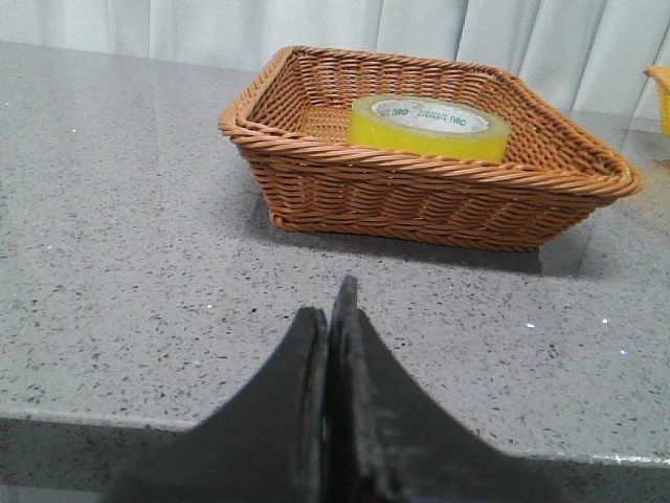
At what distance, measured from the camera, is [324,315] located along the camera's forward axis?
4.81 inches

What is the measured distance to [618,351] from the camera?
25.0 cm

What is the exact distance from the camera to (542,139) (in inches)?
15.70

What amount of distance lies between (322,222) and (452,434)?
0.812 ft

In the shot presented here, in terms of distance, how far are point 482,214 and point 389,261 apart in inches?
2.33

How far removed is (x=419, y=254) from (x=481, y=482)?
0.26 meters

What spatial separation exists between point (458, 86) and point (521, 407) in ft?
1.39

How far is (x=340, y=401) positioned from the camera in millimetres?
92

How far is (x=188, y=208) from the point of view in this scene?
33.4 cm

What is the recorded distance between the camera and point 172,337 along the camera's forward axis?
22.2 cm

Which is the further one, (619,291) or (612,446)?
(619,291)

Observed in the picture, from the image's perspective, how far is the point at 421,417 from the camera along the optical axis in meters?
0.07

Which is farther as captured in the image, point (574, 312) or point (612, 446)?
point (574, 312)

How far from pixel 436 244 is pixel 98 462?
21.7cm

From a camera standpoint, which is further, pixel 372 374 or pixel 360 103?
pixel 360 103

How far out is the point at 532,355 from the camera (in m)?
0.24

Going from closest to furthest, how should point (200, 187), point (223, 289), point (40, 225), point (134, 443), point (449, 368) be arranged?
point (134, 443), point (449, 368), point (223, 289), point (40, 225), point (200, 187)

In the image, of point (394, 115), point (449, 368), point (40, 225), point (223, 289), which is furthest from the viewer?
point (394, 115)

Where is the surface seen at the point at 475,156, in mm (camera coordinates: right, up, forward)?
(86, 44, 318)

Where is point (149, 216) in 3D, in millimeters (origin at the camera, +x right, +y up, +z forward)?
(-115, 7, 316)

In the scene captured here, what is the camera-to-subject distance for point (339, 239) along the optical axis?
12.50 inches

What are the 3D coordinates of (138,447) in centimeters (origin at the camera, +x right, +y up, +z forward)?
(-7.0, -7.8, 18.4)

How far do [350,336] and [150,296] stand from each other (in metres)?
0.17
